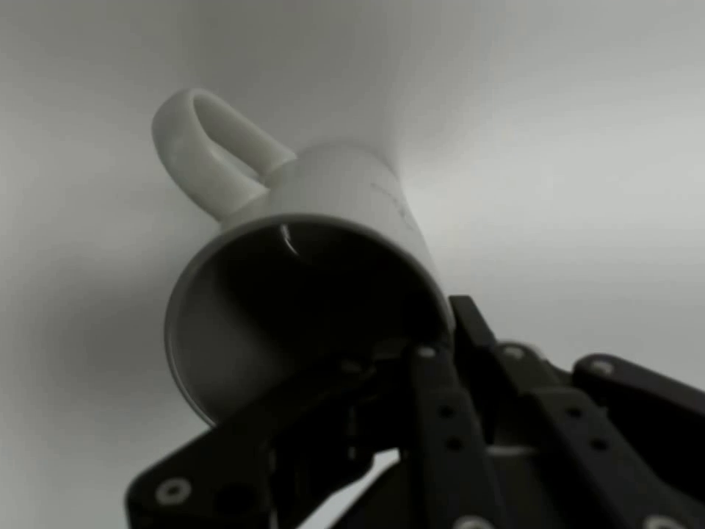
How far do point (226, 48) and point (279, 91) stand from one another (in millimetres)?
29

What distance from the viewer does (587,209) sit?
0.896 ft

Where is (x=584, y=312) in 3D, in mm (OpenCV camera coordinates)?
(127, 26, 297)

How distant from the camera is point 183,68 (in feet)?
0.782

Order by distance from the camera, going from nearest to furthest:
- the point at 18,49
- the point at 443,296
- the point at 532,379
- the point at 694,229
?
the point at 532,379, the point at 443,296, the point at 18,49, the point at 694,229

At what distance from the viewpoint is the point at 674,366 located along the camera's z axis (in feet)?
1.026

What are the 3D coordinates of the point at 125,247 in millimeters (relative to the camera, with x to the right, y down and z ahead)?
(-115, -9, 270)

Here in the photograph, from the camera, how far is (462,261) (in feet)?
0.923

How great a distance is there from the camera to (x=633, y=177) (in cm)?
26.8

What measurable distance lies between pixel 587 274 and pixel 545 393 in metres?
0.204

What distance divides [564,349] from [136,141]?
0.820 feet

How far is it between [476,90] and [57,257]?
0.724ft

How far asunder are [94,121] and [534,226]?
0.218m

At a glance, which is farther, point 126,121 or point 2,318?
point 2,318

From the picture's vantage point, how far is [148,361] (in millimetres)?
297

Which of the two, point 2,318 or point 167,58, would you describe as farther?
point 2,318

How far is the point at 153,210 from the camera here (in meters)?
0.263

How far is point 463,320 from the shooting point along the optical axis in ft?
0.495

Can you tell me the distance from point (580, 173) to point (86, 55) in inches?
9.24

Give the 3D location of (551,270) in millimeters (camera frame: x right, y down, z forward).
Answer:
(105, 3, 286)

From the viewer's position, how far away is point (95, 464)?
32.6 cm

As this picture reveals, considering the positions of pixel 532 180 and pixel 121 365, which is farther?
pixel 121 365

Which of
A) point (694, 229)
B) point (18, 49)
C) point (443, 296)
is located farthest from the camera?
point (694, 229)
